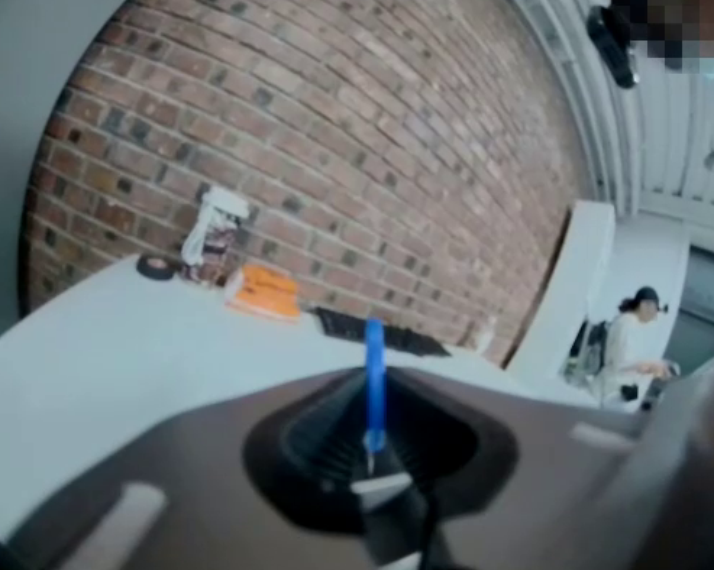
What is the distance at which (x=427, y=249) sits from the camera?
64.7 centimetres

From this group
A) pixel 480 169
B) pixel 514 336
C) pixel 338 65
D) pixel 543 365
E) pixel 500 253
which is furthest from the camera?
pixel 514 336

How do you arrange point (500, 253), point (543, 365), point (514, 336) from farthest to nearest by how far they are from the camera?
point (514, 336) > point (543, 365) > point (500, 253)

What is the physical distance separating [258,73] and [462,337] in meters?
1.13

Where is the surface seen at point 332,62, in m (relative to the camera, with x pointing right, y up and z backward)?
(-0.065, 0.501, -0.350)

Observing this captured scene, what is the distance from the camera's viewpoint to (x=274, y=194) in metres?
0.43

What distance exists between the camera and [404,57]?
0.39 meters

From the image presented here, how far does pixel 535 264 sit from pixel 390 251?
3.370 ft

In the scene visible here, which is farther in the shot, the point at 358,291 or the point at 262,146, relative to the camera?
the point at 358,291

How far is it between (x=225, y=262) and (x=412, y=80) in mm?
661

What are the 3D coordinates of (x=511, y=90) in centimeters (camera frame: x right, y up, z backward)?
(63.4, 78.8, -56.1)

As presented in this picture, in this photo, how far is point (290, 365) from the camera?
32.0cm

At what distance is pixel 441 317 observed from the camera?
0.79 metres

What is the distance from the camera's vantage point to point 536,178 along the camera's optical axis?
2.609 ft

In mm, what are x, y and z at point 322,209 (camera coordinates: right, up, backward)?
(-81, 173, -477)

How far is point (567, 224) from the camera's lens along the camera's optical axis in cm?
113.1

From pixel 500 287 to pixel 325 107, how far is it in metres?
1.01

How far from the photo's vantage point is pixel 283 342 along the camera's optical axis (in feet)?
1.20

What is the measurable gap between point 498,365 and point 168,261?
5.478 ft

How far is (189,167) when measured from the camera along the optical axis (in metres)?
0.34

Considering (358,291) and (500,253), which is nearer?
(358,291)

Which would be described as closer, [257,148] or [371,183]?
[257,148]

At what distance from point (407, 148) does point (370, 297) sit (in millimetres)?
425
